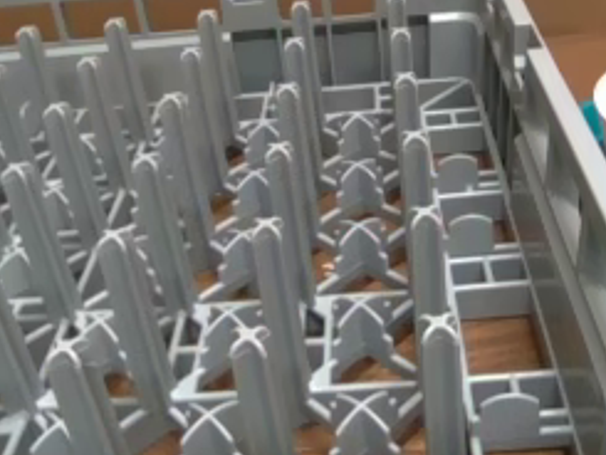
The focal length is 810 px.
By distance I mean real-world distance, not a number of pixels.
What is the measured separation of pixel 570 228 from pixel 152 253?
0.577 ft

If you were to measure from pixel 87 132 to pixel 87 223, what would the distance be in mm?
142

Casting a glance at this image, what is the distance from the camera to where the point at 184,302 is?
1.180 ft

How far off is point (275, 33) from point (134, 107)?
0.099 meters

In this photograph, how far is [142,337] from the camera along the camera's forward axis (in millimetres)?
304

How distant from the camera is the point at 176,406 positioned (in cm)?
31.4

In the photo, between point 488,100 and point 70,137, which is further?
point 488,100

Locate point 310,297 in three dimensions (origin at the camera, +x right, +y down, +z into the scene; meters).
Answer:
(0.004, 0.030, 0.351)

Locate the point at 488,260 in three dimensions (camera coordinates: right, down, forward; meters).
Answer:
(0.083, 0.014, 0.356)

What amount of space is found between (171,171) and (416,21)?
0.203 metres

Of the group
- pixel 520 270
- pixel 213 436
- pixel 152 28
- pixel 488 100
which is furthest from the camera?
pixel 152 28

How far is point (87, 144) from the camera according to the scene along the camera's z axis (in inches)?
18.33

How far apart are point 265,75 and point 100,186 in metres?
0.133

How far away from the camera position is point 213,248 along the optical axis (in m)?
0.398

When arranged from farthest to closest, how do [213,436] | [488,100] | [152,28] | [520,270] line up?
[152,28], [488,100], [520,270], [213,436]

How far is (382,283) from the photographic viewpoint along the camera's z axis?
14.54 inches

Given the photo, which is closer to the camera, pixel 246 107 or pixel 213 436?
pixel 213 436

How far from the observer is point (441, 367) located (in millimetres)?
228

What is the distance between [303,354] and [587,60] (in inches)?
14.35

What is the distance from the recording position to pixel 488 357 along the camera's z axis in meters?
0.325

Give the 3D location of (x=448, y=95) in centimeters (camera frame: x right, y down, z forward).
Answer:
(9.1, -8.2, 49.1)

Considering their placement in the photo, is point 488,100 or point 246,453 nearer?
point 246,453

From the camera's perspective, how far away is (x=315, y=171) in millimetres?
435
